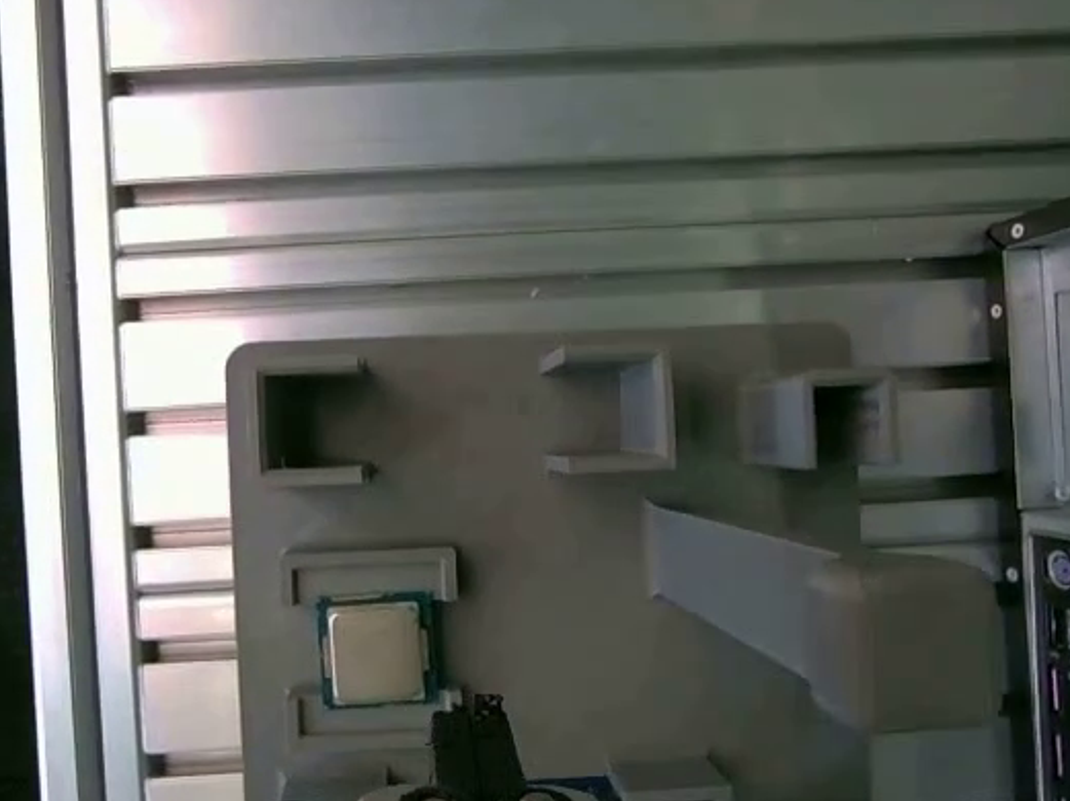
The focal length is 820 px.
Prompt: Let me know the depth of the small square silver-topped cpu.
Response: 0.262m

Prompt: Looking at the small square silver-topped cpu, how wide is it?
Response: 0.032m

